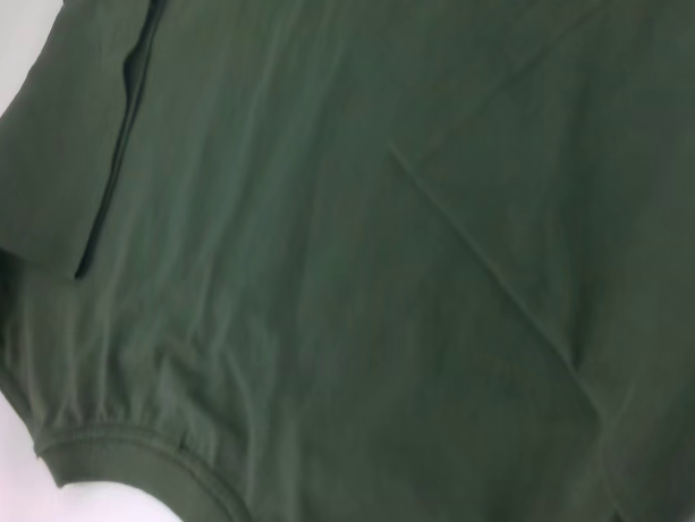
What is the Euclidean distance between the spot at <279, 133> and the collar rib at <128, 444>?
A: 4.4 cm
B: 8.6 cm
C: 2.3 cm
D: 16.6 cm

D

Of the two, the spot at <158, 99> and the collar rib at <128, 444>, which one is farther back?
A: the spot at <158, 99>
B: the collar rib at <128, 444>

A

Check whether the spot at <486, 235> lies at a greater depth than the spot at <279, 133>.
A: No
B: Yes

A

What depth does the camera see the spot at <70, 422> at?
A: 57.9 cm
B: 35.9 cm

B

